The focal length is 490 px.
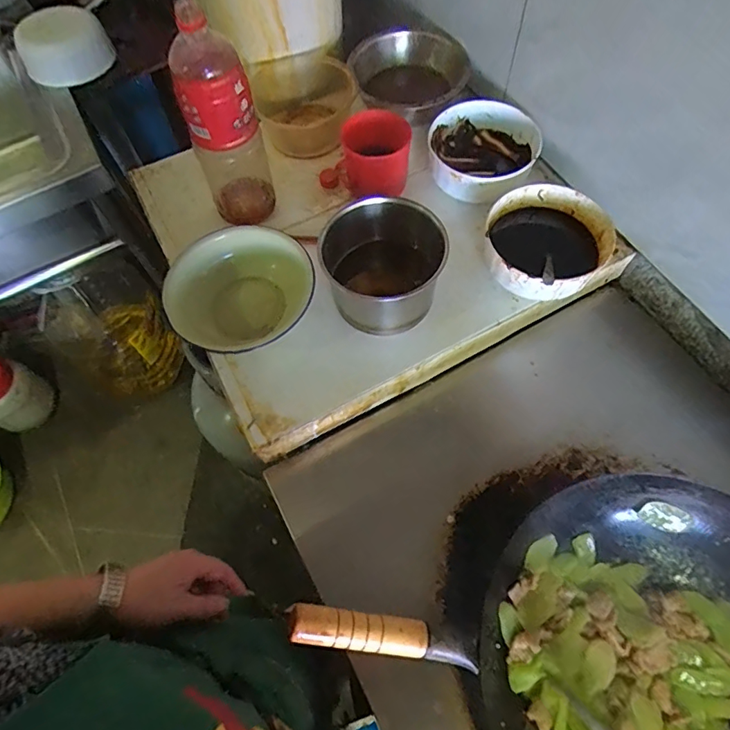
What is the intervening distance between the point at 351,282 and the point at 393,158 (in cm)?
19.0

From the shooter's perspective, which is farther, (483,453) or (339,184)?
(339,184)

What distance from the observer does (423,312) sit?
2.187 feet

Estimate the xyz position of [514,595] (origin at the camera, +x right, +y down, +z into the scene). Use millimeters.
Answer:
(163, 253, 532)

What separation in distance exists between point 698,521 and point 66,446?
1.777 m

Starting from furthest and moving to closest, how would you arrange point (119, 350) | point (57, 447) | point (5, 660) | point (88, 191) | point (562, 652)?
point (57, 447), point (119, 350), point (88, 191), point (562, 652), point (5, 660)

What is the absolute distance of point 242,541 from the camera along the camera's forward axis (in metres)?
1.414

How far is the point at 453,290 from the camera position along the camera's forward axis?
0.710m

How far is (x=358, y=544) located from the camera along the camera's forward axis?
2.091ft

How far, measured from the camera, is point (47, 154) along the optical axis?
123.7cm

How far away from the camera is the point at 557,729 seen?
1.576 feet

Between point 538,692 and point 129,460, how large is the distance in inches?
58.85

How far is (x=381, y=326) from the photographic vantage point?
0.664 m

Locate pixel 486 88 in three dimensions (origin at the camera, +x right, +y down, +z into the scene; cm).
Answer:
(21.0, -47.8, 83.9)

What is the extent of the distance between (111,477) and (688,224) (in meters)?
1.706

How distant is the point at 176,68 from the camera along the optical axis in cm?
58.4

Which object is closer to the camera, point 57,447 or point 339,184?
point 339,184

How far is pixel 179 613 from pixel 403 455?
1.097 ft

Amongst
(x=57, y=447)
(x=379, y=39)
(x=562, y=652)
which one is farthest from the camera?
(x=57, y=447)

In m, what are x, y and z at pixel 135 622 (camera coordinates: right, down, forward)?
(-0.210, 0.236, 0.444)

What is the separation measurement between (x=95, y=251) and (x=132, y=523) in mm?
888

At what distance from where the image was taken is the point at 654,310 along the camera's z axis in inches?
29.61

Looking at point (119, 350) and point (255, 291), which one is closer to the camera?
point (255, 291)
